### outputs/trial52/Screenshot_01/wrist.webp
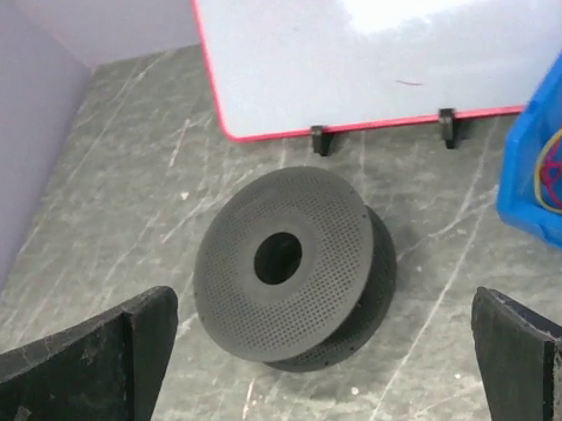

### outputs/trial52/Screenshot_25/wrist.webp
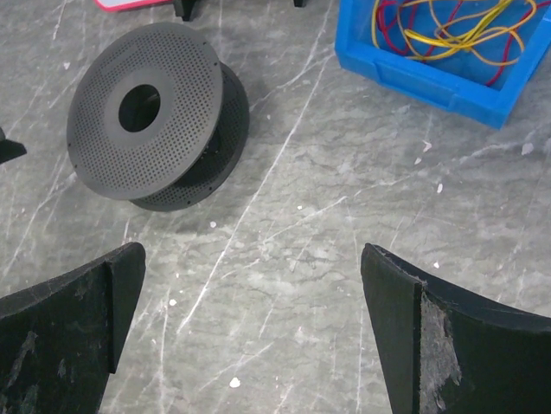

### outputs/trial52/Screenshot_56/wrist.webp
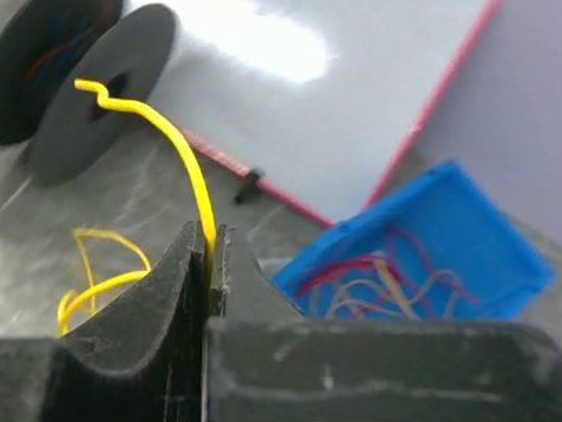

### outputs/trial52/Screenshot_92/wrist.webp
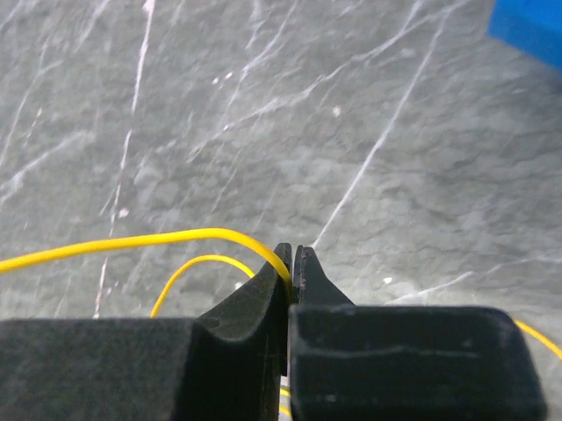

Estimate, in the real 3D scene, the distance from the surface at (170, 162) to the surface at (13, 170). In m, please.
Approx. 0.166m
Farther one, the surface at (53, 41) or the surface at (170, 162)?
The surface at (53, 41)
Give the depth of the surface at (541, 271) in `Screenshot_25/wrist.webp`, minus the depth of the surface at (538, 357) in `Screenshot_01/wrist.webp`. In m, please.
0.206m
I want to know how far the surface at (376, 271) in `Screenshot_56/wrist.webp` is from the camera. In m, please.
Approx. 0.646m
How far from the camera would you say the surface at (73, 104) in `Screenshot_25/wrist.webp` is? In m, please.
Approx. 0.424m
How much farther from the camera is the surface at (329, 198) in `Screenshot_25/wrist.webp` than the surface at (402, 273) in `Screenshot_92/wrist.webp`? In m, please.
0.150m
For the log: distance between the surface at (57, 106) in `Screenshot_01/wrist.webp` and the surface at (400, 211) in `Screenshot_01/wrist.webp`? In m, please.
Approx. 0.693m
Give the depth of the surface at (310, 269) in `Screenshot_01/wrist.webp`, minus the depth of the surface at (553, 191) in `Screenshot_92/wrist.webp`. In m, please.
0.282m
